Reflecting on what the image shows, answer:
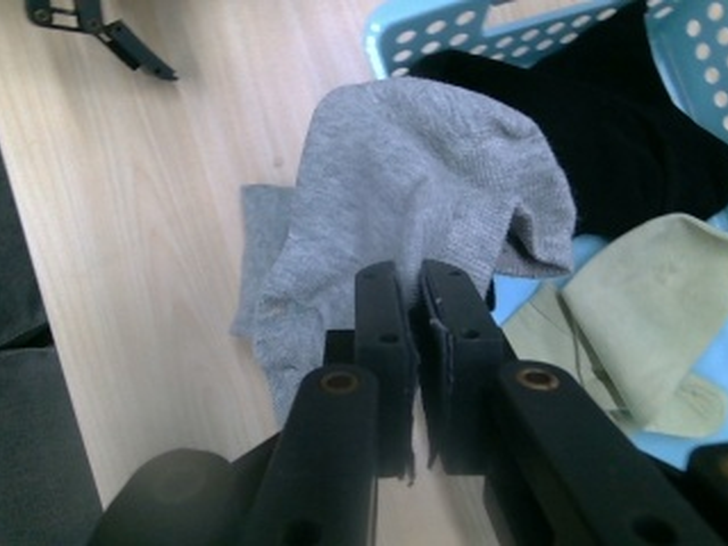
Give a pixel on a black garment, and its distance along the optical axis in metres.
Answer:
(622, 126), 0.284 metres

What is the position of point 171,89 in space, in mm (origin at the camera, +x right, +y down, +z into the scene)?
(-114, -109, 292)

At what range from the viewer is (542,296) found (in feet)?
0.92

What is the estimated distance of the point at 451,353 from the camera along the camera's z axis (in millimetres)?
77

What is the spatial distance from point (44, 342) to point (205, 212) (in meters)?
0.24

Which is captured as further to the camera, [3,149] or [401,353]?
[3,149]

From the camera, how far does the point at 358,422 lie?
62mm

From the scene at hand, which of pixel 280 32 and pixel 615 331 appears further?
pixel 280 32

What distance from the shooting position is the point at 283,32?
0.30m

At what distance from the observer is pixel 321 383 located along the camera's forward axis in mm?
71

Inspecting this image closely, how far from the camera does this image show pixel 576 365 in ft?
0.92

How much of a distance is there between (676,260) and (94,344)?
1.096ft

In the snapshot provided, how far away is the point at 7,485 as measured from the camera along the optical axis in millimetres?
347

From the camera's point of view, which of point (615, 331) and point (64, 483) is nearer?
point (615, 331)

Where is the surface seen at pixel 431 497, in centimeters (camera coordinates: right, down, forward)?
(3.8, 12.6, 27.7)

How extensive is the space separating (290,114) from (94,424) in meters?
0.21

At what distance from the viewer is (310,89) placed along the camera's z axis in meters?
0.29

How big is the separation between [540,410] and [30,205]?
0.31 meters

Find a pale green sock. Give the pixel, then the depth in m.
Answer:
[642,308], 0.277 m
